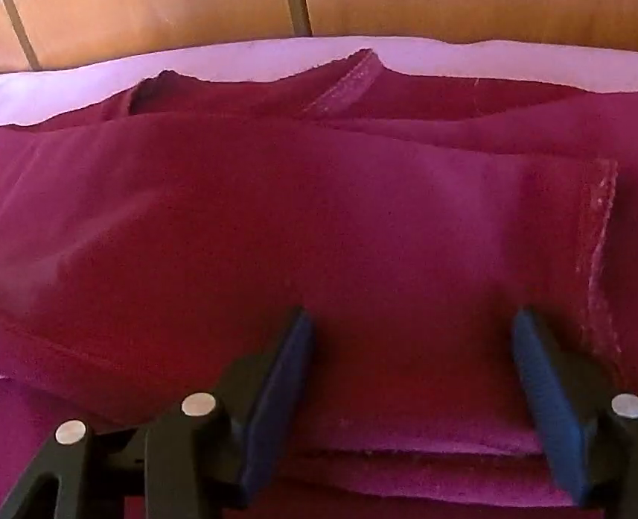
Operator: Using depth, how far is point (x=214, y=271) from the maroon garment @ (x=336, y=230) in centimeters? Roughly is fine.
Robot: 4 cm.
Operator: The maroon garment @ (x=336, y=230) or point (x=498, y=408): which one is nearer the camera?
Robot: Point (x=498, y=408).
Operator: Say which is more distant from the camera: point (x=523, y=250) or point (x=581, y=127).
Robot: Point (x=581, y=127).
Operator: From where the camera stands, is point (x=269, y=314) or point (x=352, y=140) closer?
Robot: Point (x=269, y=314).
Operator: Report the depth value at point (x=173, y=282). Give it in centimeters. Roughly is fine.
Robot: 14 cm.
Operator: If I'm looking through this camera, how far away is point (x=214, y=271) in centimeters? Roughly is fine.
Robot: 14 cm.
Operator: How far apart are point (x=581, y=127) and point (x=352, y=140) in real space, point to point in centimeters? Roughly is fine.
Robot: 9 cm.
